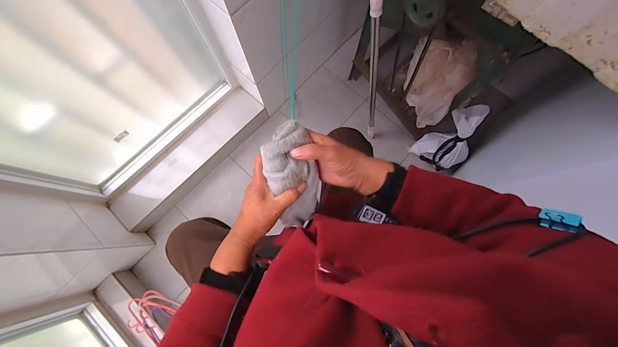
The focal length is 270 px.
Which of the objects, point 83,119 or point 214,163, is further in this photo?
point 214,163

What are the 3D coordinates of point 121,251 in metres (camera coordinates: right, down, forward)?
(-0.725, 0.302, 1.026)

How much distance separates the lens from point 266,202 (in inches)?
15.20

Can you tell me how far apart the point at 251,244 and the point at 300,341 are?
0.184 metres

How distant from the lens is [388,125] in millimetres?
1147

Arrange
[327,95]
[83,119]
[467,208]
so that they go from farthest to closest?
1. [327,95]
2. [83,119]
3. [467,208]

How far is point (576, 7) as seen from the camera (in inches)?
13.30

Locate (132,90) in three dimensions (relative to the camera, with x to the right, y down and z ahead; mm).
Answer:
(-568, -269, 854)

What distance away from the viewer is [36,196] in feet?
2.489

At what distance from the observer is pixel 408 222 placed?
1.228 feet

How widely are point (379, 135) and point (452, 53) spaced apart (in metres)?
0.419

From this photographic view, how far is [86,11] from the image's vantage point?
2.086 feet

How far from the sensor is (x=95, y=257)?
939 millimetres

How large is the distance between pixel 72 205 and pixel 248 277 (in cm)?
80.9

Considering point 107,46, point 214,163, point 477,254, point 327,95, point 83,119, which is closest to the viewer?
point 477,254

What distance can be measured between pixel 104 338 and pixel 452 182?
1.138 meters

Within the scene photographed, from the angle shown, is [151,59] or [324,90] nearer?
[151,59]

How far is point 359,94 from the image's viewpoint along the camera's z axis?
1180 mm

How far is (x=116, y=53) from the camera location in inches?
29.39

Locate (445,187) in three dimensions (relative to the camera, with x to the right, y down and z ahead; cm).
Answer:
(19.1, 2.0, 37.1)

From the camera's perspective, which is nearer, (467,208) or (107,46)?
(467,208)

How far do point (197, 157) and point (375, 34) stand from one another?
3.115ft

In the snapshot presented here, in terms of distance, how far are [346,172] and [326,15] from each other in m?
0.858
